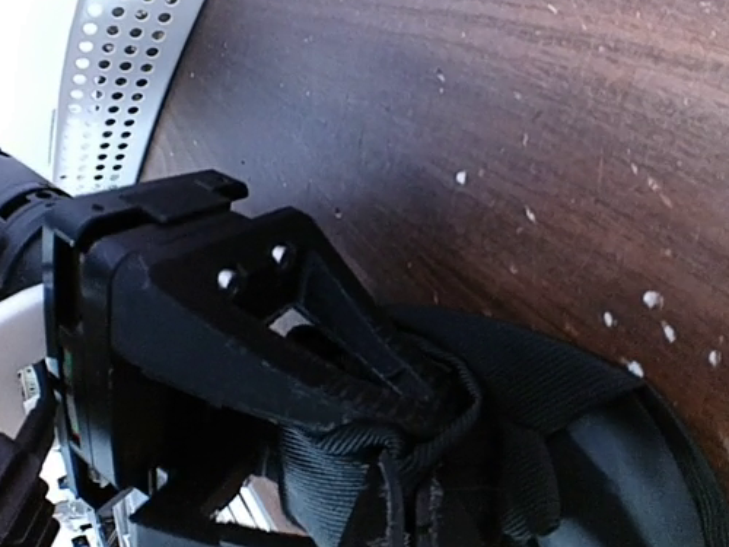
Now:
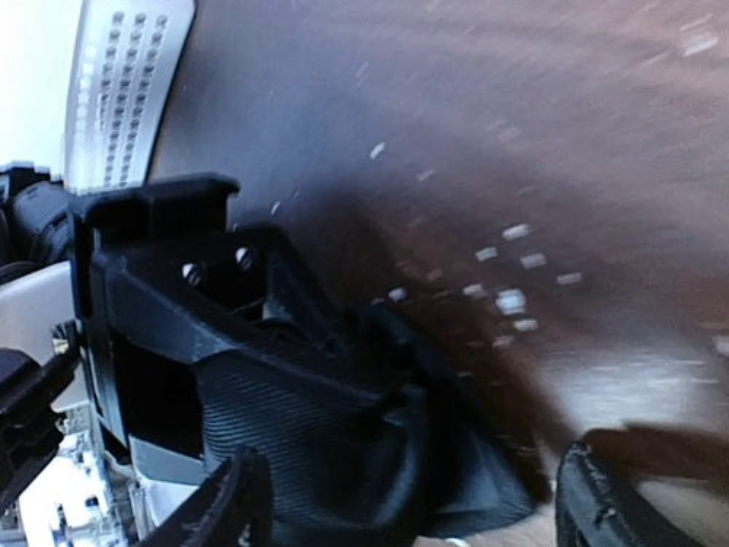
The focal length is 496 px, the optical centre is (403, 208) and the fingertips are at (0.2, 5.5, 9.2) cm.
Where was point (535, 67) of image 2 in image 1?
[696, 110]
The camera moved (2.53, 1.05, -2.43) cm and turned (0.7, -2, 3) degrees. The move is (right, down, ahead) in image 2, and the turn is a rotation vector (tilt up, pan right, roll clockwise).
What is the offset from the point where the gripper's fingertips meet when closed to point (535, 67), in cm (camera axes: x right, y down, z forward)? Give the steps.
In image 1: (696, 110)
Lens distortion: too large to triangulate
Depth by eye ≈ 10.0 cm
Right of the camera ≈ 2.8 cm
Down from the camera ≈ -3.0 cm
Offset = (right, down, depth) − fingertips = (2.8, -3.0, 10.0) − (0.2, 5.5, 9.2) = (2.6, -8.5, 0.8) cm
Between the fingers? no
